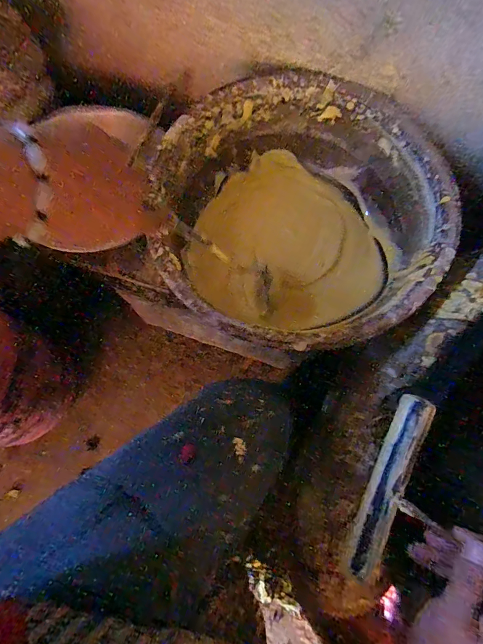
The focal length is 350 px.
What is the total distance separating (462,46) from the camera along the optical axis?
18.41 inches

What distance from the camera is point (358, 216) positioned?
634 mm

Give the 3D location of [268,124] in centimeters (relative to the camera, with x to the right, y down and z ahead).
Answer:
(4.5, -33.3, 59.8)

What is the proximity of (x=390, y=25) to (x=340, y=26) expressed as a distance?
6.6cm

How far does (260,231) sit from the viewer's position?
65.0 centimetres

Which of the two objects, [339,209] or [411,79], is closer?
[411,79]

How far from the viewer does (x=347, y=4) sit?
484 millimetres

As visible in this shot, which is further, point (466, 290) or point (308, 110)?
point (308, 110)

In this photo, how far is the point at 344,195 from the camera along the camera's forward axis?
639 millimetres

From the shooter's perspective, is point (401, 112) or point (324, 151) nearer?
point (401, 112)

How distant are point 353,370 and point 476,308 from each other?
0.171 m

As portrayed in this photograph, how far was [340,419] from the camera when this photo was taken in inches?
19.02

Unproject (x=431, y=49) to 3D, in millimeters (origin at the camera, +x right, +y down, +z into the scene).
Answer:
(261, -375, 486)

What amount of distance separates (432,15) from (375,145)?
0.547ft

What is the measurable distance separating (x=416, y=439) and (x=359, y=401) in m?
0.139

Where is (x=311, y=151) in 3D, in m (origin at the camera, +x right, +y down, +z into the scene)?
(0.123, -0.300, 0.622)

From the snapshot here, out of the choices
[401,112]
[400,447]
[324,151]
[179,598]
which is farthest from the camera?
[324,151]

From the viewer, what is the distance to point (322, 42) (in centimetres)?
52.3

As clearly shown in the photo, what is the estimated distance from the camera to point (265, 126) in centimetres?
59.8

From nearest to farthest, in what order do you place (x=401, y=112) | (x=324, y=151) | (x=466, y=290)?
(x=466, y=290) < (x=401, y=112) < (x=324, y=151)

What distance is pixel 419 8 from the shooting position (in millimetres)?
463

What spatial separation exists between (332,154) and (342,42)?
0.507 ft

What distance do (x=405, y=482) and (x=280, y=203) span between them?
51.1 cm
